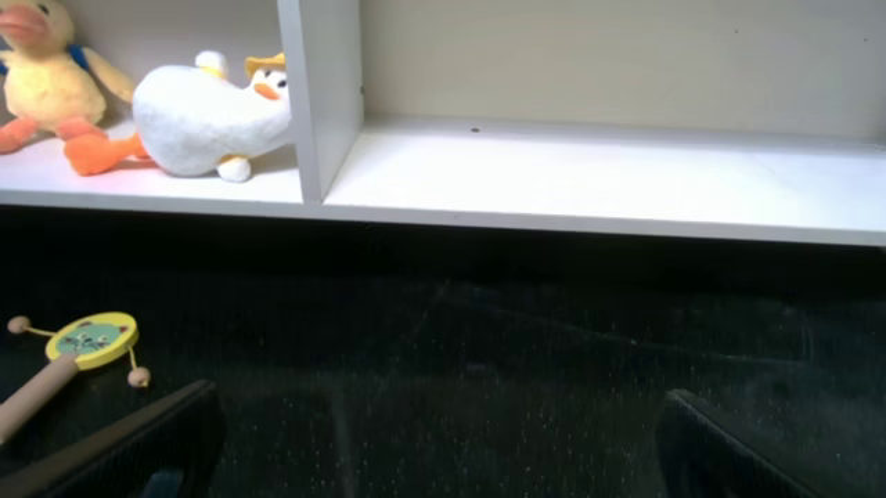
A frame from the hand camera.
Input: Does the yellow plush duck @ (57, 104) sit on the left-hand side of the gripper in this picture? (Y/N)
Output: Y
Input: The yellow plush duck @ (57, 104): how far in front of the fingers, along the direction the hand points? (in centimetres) Roughly is fine.
Output: around 30 centimeters
